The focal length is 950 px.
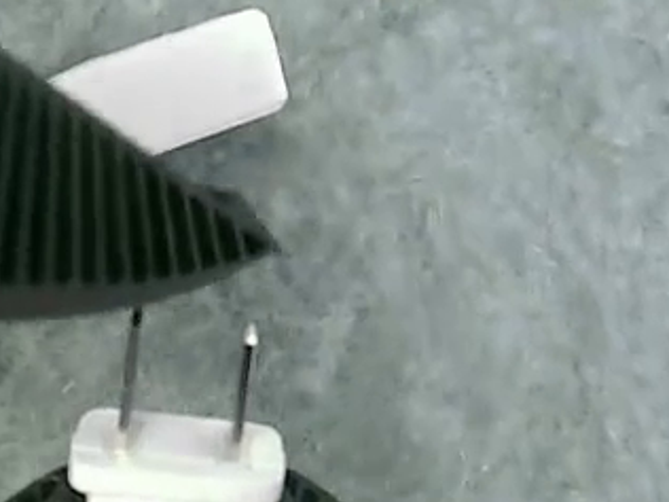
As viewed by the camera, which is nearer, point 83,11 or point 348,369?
point 83,11

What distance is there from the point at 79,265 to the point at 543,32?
0.607ft

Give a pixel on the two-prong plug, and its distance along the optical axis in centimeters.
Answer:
[174,471], 11.9 centimeters

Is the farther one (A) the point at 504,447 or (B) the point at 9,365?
(A) the point at 504,447

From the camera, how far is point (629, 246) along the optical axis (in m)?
0.27

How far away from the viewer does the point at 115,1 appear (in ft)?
0.69

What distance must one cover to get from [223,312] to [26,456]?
0.180 feet

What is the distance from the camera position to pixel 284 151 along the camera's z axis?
22.5 centimetres

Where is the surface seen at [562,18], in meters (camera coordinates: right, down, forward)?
(0.057, -0.059, 0.256)

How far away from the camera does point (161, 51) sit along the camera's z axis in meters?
0.19

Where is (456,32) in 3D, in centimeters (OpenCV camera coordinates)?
(2.9, -5.3, 24.4)

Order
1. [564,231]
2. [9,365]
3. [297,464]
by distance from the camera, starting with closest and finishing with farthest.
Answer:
[9,365], [297,464], [564,231]

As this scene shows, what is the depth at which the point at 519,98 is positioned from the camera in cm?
25.1

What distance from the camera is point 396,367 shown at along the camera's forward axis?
0.24 meters

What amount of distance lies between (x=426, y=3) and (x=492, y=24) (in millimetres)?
19

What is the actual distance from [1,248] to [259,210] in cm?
13.8

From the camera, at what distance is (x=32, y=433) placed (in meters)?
0.20

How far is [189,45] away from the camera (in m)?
0.19
